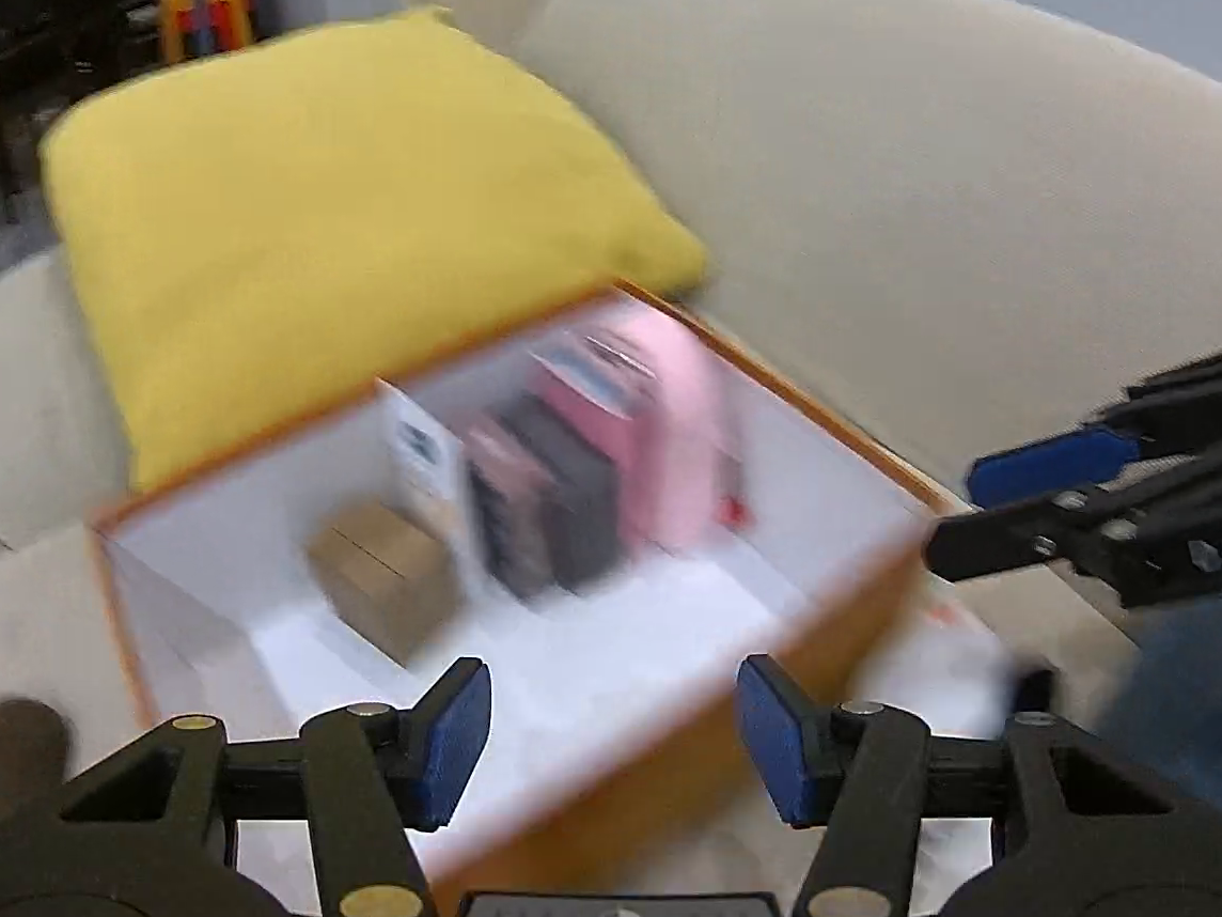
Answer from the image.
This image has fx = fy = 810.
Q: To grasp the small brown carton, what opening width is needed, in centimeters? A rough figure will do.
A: 7
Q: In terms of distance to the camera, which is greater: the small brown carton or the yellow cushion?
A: yellow cushion
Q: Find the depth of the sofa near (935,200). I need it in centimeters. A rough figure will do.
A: 45
